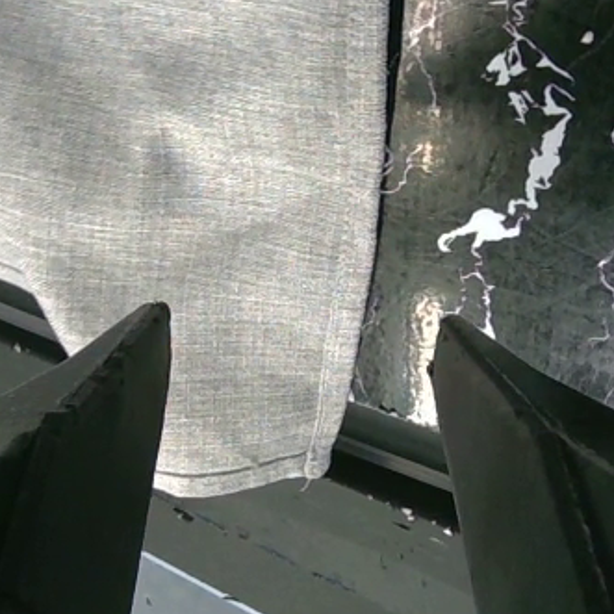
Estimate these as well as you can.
how far ahead along the gripper direction is the cloth at column 45, row 36

4 inches

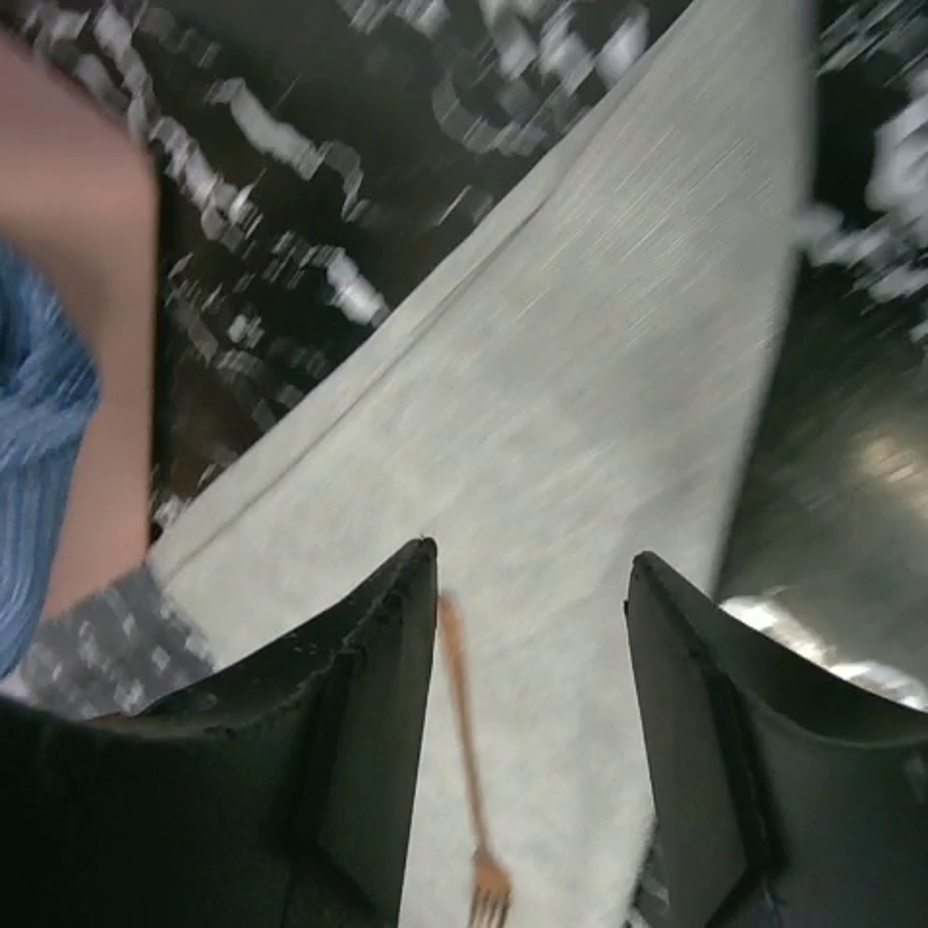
how far ahead along the gripper direction is the cloth at column 29, row 372

5 inches

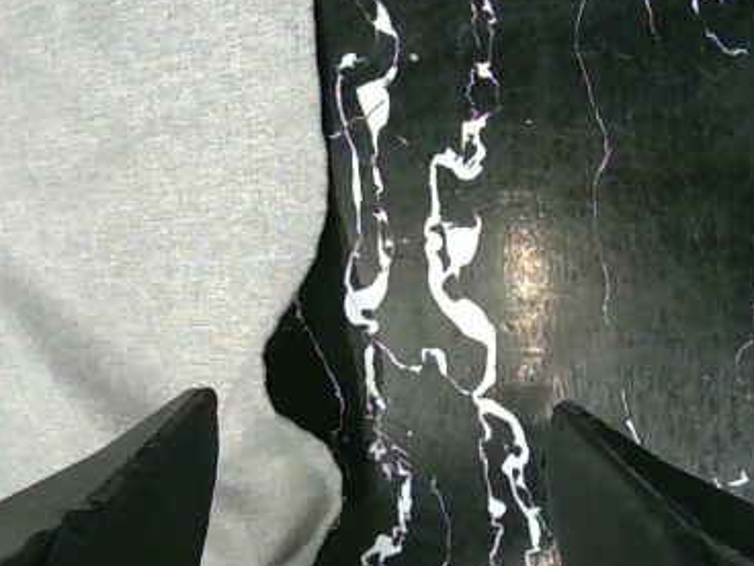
how far ahead along the gripper direction is the cloth at column 29, row 21

11 inches

